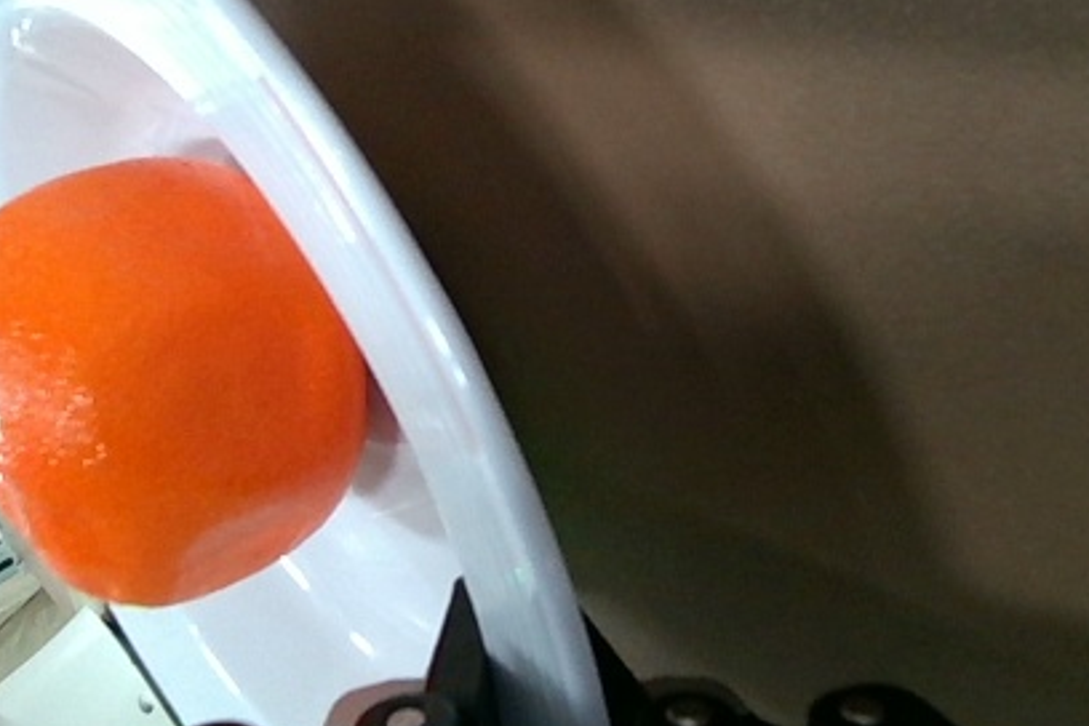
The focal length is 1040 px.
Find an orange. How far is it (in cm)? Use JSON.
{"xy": [148, 369], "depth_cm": 13.3}
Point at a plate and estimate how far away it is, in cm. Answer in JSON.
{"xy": [65, 36], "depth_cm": 15.7}
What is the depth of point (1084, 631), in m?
0.105
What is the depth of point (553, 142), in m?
0.130
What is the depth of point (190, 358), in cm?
13.5
